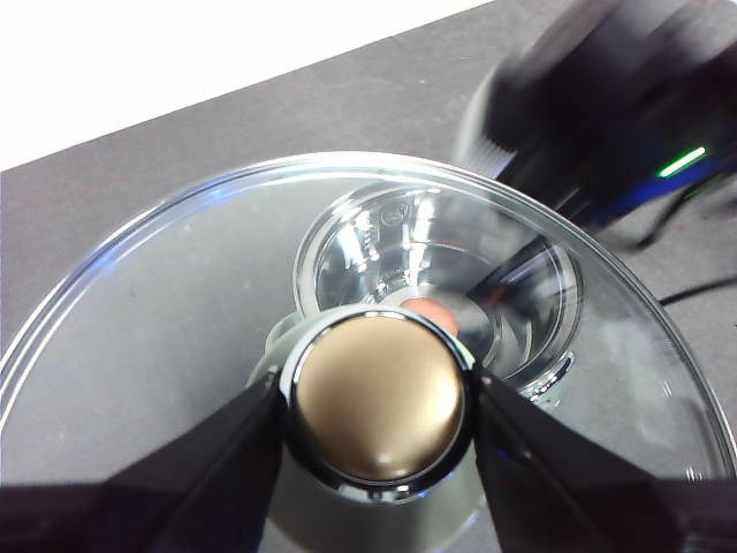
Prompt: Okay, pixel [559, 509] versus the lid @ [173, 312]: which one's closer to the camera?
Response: pixel [559, 509]

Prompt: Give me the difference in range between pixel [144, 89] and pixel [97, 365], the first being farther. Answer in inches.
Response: 7.4in

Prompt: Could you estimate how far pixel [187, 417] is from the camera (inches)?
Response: 19.5in

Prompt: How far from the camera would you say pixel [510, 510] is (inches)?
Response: 3.8in

